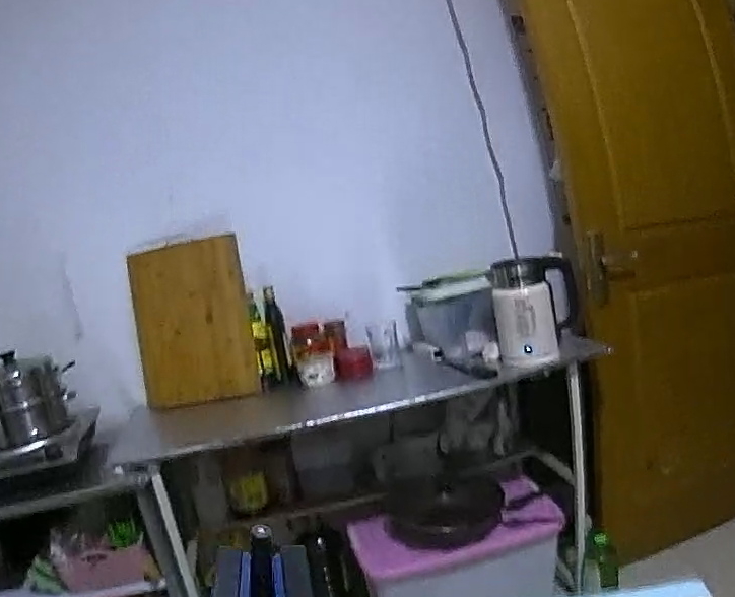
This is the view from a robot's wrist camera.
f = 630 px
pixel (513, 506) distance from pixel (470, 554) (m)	0.2
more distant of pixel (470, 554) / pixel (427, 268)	pixel (427, 268)
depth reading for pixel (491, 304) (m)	1.5
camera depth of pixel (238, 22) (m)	1.7
